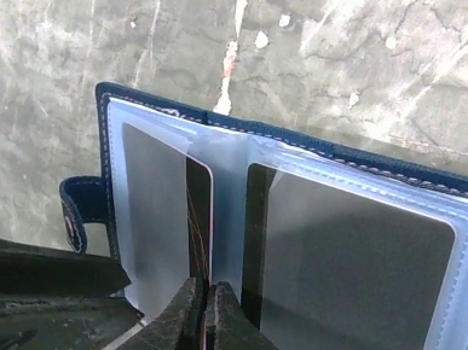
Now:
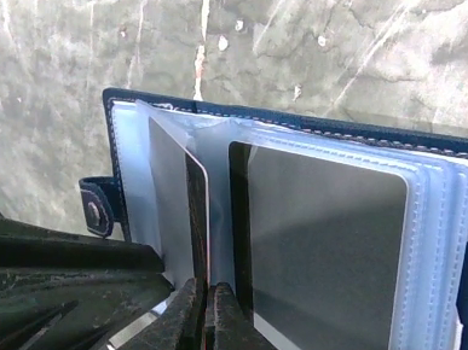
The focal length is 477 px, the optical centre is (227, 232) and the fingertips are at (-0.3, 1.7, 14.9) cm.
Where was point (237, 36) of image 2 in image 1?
[281, 33]
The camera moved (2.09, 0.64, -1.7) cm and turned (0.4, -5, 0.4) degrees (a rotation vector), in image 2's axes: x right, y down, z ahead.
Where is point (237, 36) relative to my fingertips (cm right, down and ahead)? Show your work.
Same point in image 1: (281, 33)
Lens distortion: small
With the camera's turn undone = (281, 33) rotated by (-0.4, 5, -0.4) degrees = (322, 34)
Disparity in x = 322 − 237 = 85 px
Pixels from centre = 322 − 227 = 95 px
Depth = (focal length × move right − pixels from centre × move ahead) ÷ disparity = (477 × 2.09 − 95 × (-1.7)) ÷ 85 = (996.93 − (-161.5)) ÷ 85 = 1158.43 ÷ 85 = 13.6 cm
Right of the camera = (x − centre x) × depth ÷ focal length = (237 − 227) × 13.6 ÷ 477 = 0.3 cm
Down from the camera = (y − centre y) × depth ÷ focal length = (36 − 232) × 13.6 ÷ 477 = -5.6 cm
From the fingertips = (right, down, depth) − fingertips = (0.3, -5.6, 13.6) − (-0.3, 1.7, 14.9) = (0.6, -7.3, -1.3) cm
Is that point where the fingertips would close? no
